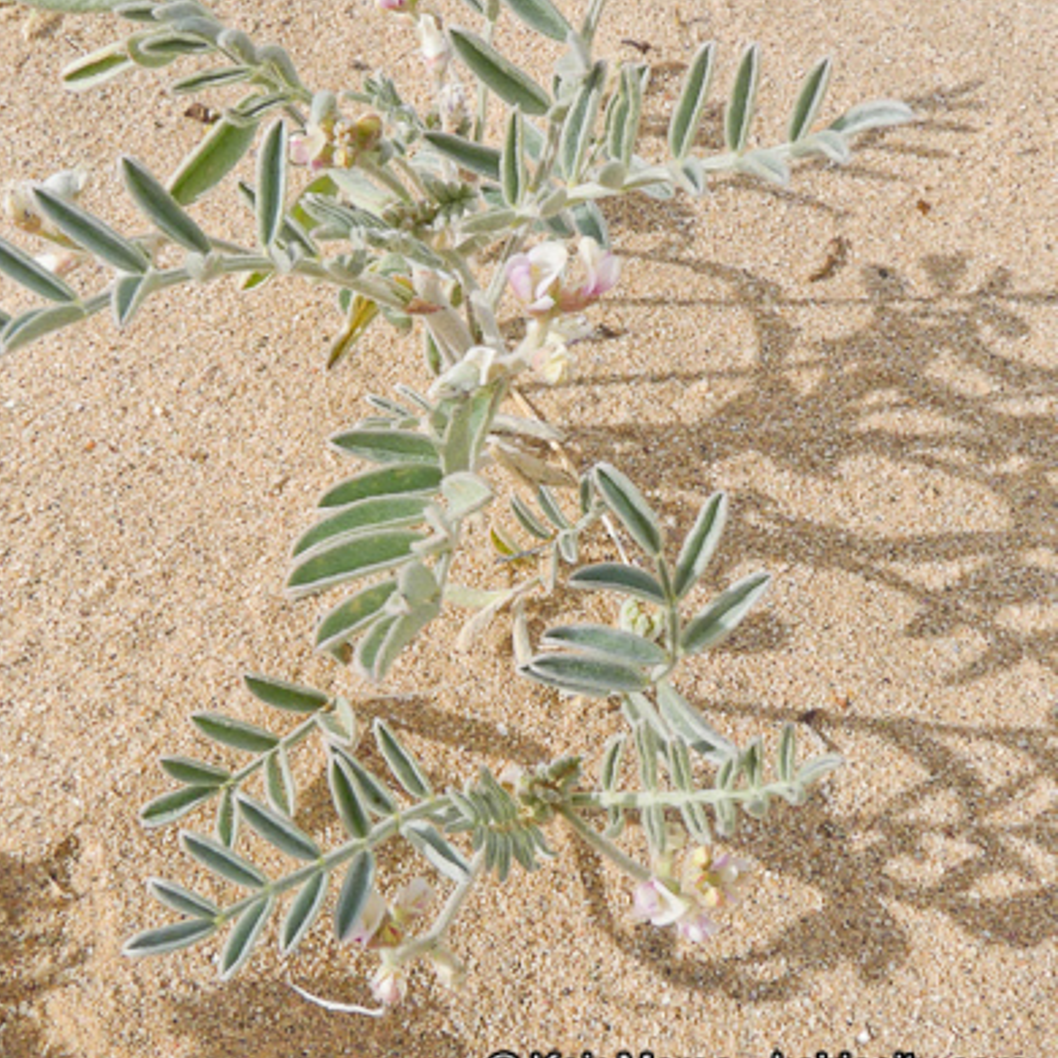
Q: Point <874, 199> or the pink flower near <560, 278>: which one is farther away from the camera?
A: Point <874, 199>
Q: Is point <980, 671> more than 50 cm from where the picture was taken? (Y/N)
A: N
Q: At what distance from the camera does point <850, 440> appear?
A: 29.4 cm
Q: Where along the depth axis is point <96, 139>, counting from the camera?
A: 34.0 cm
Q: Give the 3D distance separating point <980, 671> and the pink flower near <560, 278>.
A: 9.2 cm
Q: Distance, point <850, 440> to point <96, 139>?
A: 13.1 cm
